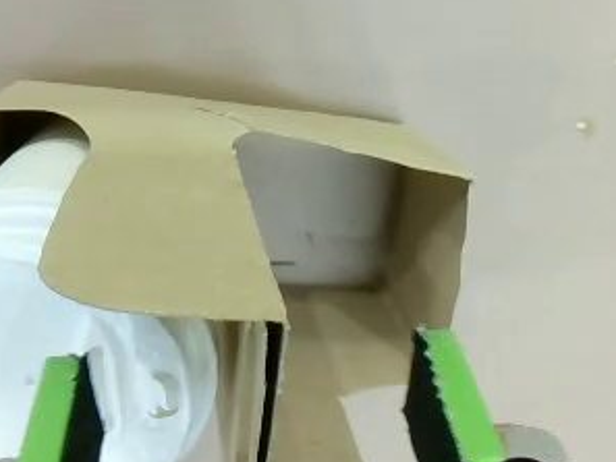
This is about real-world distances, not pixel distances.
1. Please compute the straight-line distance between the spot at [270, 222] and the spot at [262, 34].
8.8 cm
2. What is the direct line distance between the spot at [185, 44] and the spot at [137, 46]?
2.1 cm
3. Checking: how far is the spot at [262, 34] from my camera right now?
32.7 cm
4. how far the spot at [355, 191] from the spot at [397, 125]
3.7 cm
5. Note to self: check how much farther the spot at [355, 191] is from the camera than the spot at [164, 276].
22.0 cm
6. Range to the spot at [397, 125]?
34.4 cm
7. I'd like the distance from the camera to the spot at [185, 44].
32.2 cm
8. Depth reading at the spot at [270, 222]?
35.4 cm
